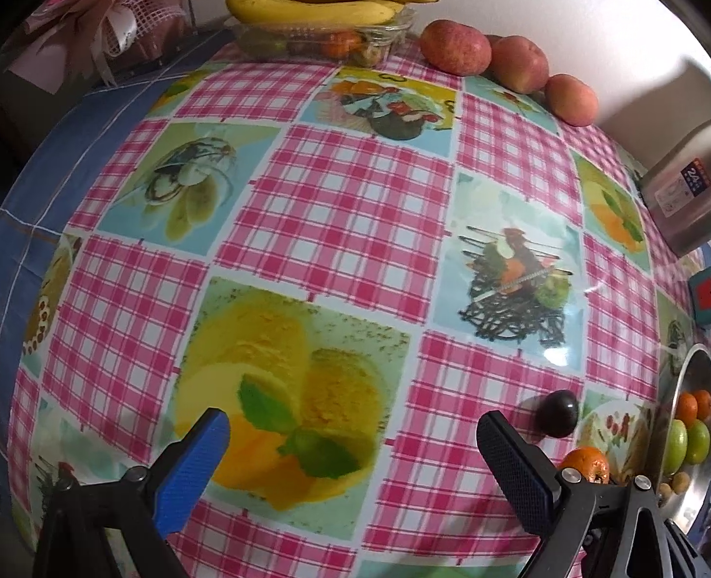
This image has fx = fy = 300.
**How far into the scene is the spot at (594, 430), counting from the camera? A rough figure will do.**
14 centimeters

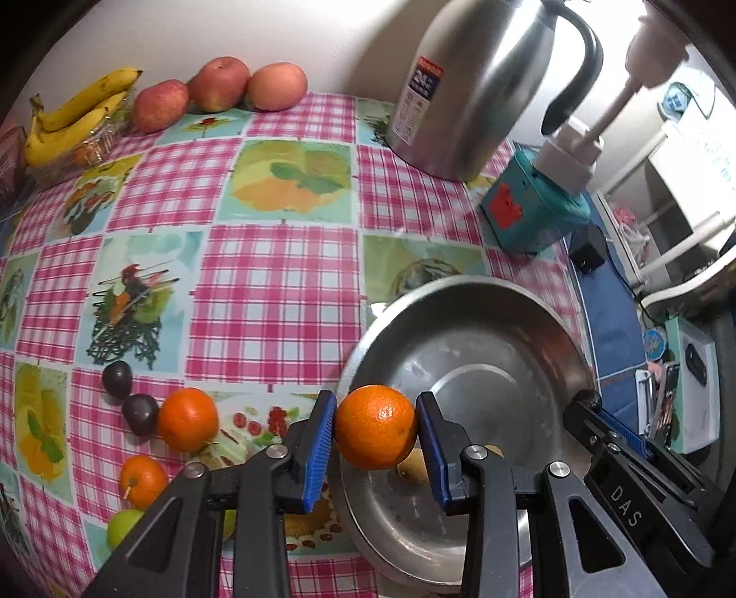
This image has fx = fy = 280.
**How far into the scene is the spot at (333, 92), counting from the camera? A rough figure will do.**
29 centimeters

